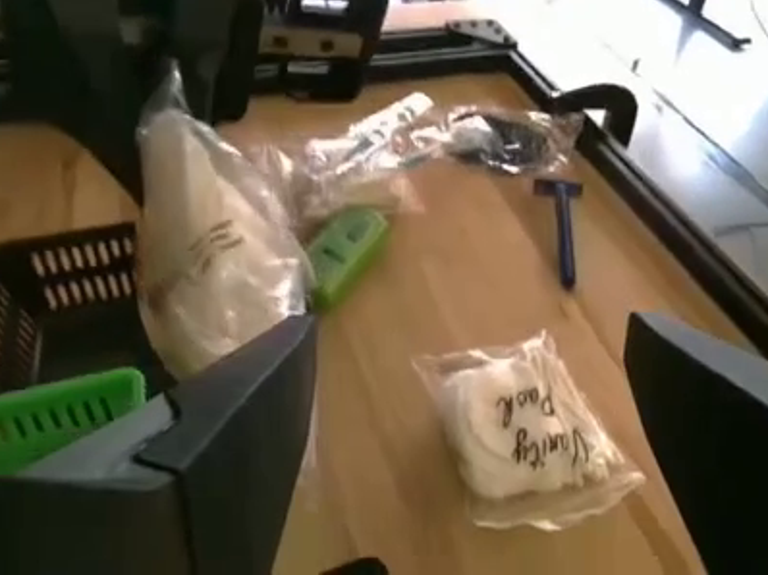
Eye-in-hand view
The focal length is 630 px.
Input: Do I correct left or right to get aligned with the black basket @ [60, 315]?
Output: Left
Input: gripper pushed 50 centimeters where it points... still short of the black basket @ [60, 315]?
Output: No
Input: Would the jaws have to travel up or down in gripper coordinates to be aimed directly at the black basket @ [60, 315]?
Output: Down
